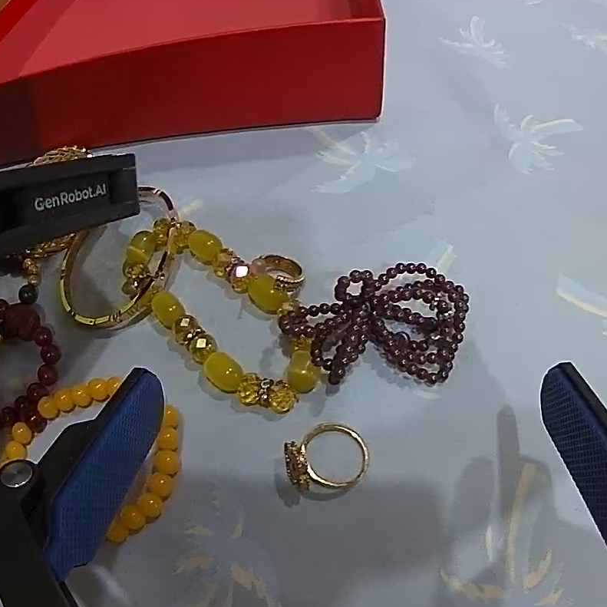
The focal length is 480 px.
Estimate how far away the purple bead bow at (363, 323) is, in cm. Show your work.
Actual size ≈ 5.8 cm
Opposite edges: (278, 323), (465, 324)
Size in the image = √((465 - 278)² + (324 - 323)²) = 187 px
Distance from the camera = focal length × actual size / size in the image = 480 × 5.8 / 187 = 14.9 cm
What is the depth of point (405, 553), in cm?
11.2
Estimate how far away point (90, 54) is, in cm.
25.7
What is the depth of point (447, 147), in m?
0.200
